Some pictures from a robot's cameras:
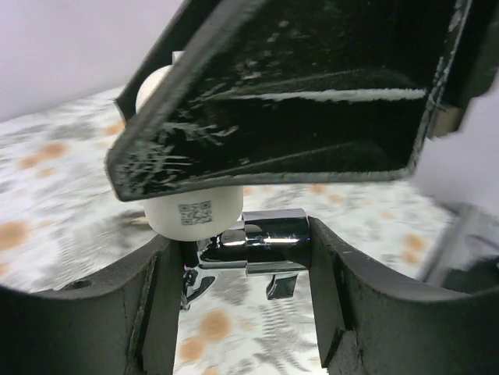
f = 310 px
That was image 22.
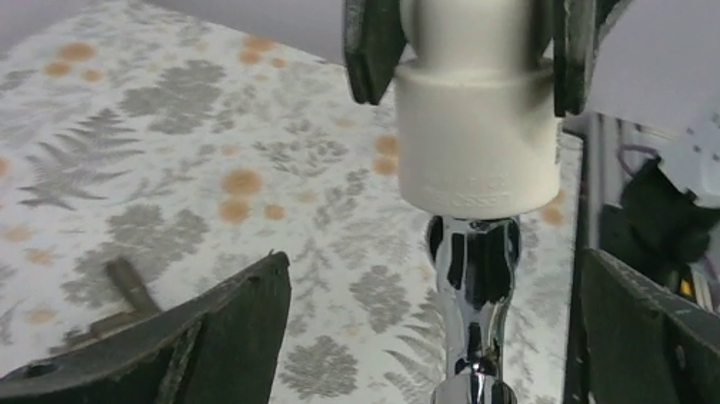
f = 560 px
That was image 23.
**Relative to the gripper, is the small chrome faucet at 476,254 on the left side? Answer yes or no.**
No

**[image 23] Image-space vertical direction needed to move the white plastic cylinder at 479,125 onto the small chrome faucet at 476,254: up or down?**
Down

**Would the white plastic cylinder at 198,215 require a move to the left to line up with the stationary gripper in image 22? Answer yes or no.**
No

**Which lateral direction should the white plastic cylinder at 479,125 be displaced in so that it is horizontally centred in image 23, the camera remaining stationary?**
Left

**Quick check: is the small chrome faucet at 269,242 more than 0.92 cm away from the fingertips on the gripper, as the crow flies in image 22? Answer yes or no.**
Yes

